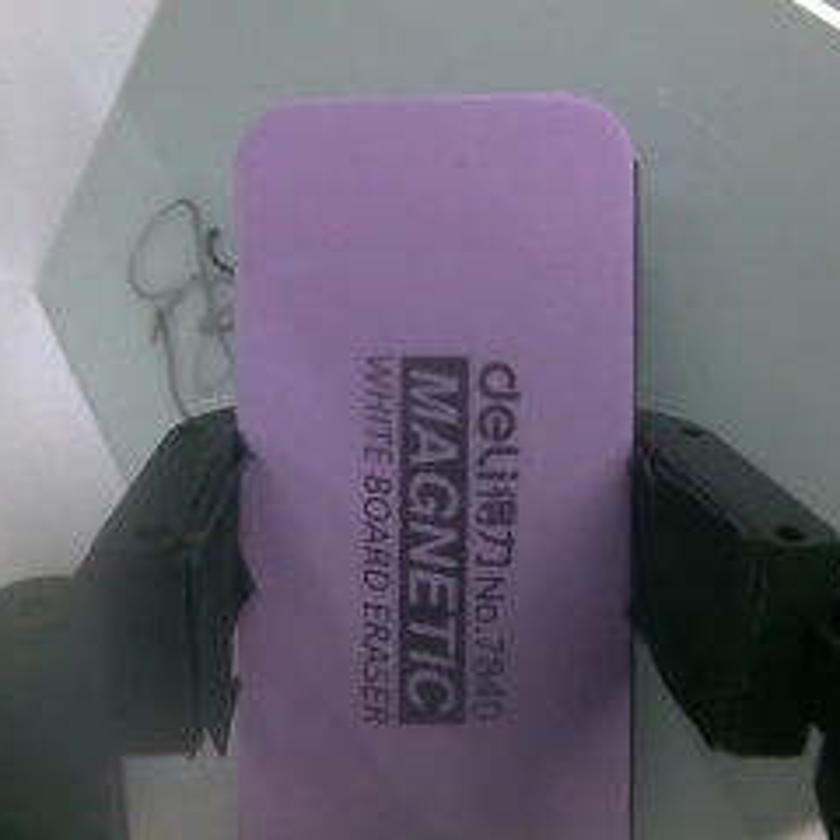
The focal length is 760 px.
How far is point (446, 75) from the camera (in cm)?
13.5
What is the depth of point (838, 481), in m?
0.097
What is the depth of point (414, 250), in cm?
8.4
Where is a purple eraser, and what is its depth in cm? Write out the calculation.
Location: (432, 309)
Edges: (250, 468), (628, 468)
Size in pixels = 628 - 250 = 378 px
Physical size ≈ 4.0 cm
Depth = focal length * physical size / size in pixels = 760 * 4.0 / 378 = 8.0 cm
